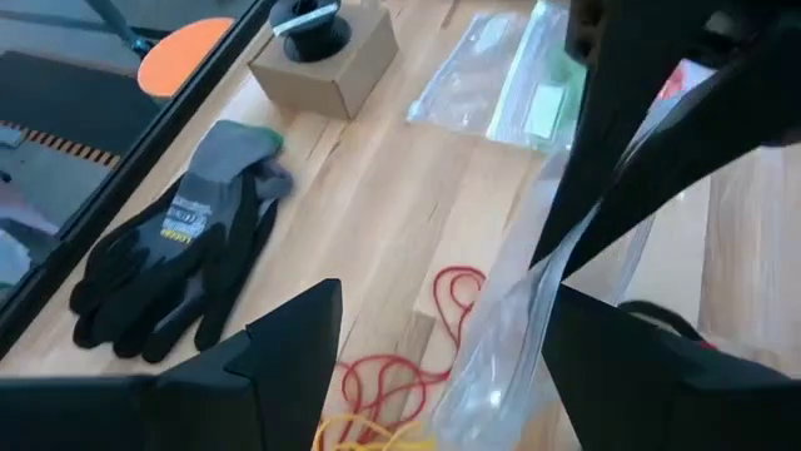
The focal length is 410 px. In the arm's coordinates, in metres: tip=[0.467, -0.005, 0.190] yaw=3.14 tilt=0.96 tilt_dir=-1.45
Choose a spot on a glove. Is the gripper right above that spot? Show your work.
Glove: pixel (168, 264)
Spot straight below the gripper: (468, 416)
Gap right in the image ~ -0.233 m
Gap up in the image ~ 0.116 m
Image right, in the arm's axes = (cos(yaw), sin(yaw)) = (cos(3.14), sin(3.14)) = (-1.000, 0.002)
Image up, in the arm's axes = (-sin(yaw), cos(yaw)) = (-0.002, -1.000)
Move = gap right * image right + gap up * image up = -0.233 * (-1.000, 0.002) + 0.116 * (-0.002, -1.000) = (0.233, -0.116) m
New position = tip + move = (0.467, -0.005) + (0.233, -0.116) = (0.700, -0.121) m
Length of the move = sqrt(0.233**2 + (-0.116)**2) = 0.260 m
Lined up (within 0.02 m)? 0.260 >= 0.02, so no
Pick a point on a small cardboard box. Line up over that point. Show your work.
Small cardboard box: pixel (327, 87)
Spot straight below the gripper: (468, 416)
Gap right in the image ~ -0.100 m
Gap up in the image ~ 0.268 m
Image right, in the arm's axes = (cos(yaw), sin(yaw)) = (cos(3.14), sin(3.14)) = (-1.000, 0.002)
Image up, in the arm's axes = (-sin(yaw), cos(yaw)) = (-0.002, -1.000)
Move = gap right * image right + gap up * image up = -0.100 * (-1.000, 0.002) + 0.268 * (-0.002, -1.000) = (0.099, -0.268) m
New position = tip + move = (0.467, -0.005) + (0.099, -0.268) = (0.566, -0.273) m
Length of the move = sqrt(0.099**2 + (-0.268)**2) = 0.286 m
Lined up to begin with (within 0.02 m)? 0.286 >= 0.02, so no
